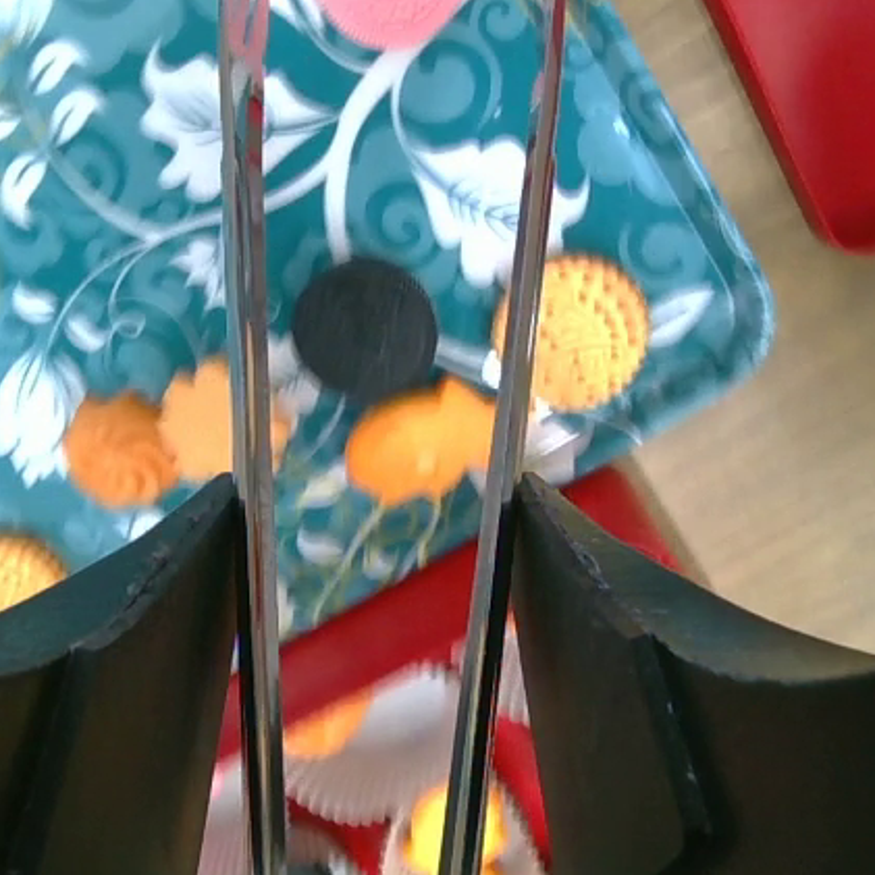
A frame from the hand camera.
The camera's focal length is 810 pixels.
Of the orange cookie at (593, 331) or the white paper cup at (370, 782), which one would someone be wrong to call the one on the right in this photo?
the white paper cup
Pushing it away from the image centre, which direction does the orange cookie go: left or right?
right
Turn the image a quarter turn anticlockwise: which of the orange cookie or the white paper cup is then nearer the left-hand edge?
the orange cookie
